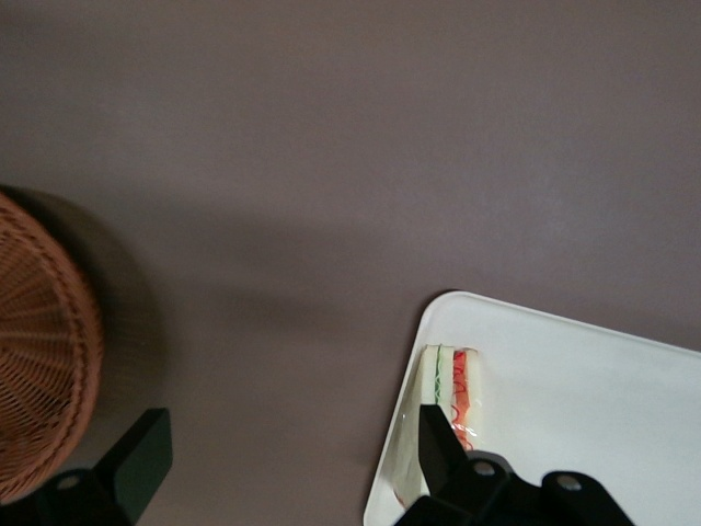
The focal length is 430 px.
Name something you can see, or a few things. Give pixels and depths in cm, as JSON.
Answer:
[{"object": "sandwich", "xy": [451, 385], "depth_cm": 36.2}]

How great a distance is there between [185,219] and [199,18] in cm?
17.5

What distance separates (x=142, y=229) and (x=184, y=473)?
238mm

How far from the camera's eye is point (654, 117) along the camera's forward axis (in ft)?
1.198

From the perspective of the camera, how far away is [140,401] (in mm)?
403

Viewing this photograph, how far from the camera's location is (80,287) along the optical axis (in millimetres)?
343

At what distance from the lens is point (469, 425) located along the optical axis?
13.79 inches

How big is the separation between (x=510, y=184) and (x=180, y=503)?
1.429 ft

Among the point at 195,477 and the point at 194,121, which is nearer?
the point at 194,121

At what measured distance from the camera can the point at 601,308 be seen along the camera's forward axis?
15.10 inches

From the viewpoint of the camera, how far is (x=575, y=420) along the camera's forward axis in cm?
39.2

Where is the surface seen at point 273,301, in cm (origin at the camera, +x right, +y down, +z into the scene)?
(-7.4, 3.0, 39.1)

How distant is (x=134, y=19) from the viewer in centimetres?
36.7

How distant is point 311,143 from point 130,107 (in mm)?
164

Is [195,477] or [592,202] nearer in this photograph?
[592,202]

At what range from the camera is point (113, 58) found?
0.371 m

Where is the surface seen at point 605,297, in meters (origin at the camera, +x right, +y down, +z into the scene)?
(0.228, 0.026, 0.382)
